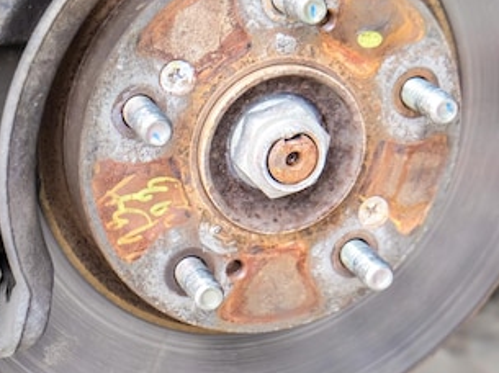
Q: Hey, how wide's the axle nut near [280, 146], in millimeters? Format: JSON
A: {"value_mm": 35}
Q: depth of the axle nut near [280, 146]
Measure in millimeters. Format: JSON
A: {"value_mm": 590}
